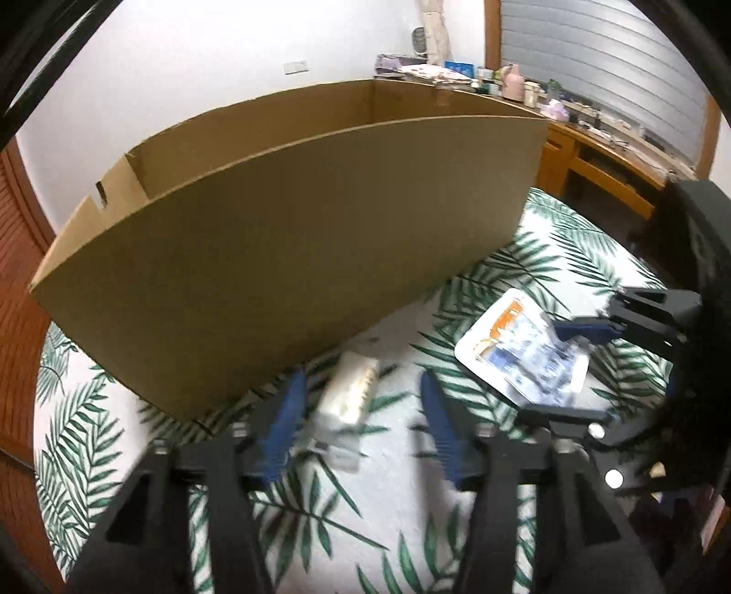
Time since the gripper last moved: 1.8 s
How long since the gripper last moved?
The gripper last moved 1.8 s ago.

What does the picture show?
A gripper reaches toward a small packet on a leaf-patterned tablecloth, with an open box behind it and another gripper holding a packet on the right.

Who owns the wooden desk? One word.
Unknown

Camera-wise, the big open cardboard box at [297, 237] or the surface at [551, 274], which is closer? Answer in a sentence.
For the big open cardboard box at [297, 237] versus the surface at [551, 274], closer to the camera is the big open cardboard box at [297, 237].

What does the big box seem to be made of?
It seems to be made of cardboard.

